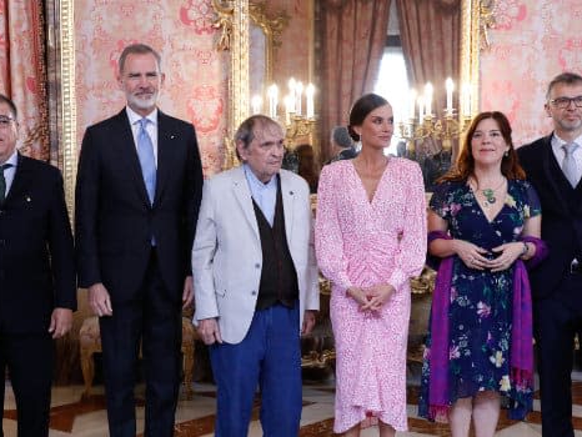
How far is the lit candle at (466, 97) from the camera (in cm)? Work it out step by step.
Edge pixels: (465, 81), (466, 118)
Actual size ≈ 23.9 cm
Size in pixels = √((466 - 465)² + (118 - 81)²) = 37 px
Focal length ≈ 710 px
Distance = focal length · actual size / size in pixels = 710 · 23.9 / 37 = 458.6 cm
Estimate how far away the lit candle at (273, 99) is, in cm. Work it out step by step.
Edge pixels: (273, 83), (273, 118)
Actual size ≈ 22.4 cm
Size in pixels = 118 - 83 = 35 px
Distance = focal length · actual size / size in pixels = 710 · 22.4 / 35 = 454.4 cm
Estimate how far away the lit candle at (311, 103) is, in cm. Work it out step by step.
Edge pixels: (310, 82), (310, 120)
Actual size ≈ 24.1 cm
Size in pixels = 120 - 82 = 38 px
Distance = focal length · actual size / size in pixels = 710 · 24.1 / 38 = 450.3 cm
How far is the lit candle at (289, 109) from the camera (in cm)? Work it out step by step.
Edge pixels: (289, 94), (290, 123)
Actual size ≈ 18.7 cm
Size in pixels = √((290 - 289)² + (123 - 94)²) = 29 px
Distance = focal length · actual size / size in pixels = 710 · 18.7 / 29 = 457.8 cm
